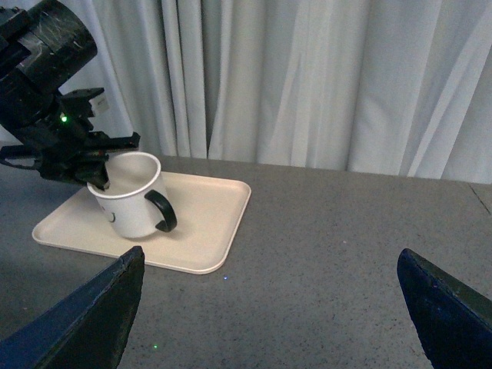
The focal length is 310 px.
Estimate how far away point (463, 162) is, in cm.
56.7
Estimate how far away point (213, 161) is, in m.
0.691
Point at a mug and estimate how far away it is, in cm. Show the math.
Location: (134, 204)
Endpoints: (100, 205), (164, 187)
Span in the image = sqrt((164 - 100)^2 + (205 - 187)^2) = 66 px
True span: about 8.7 cm
Distance = focal length * true span / span in the image = 310 * 8.7 / 66 = 40.9 cm
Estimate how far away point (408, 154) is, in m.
0.578
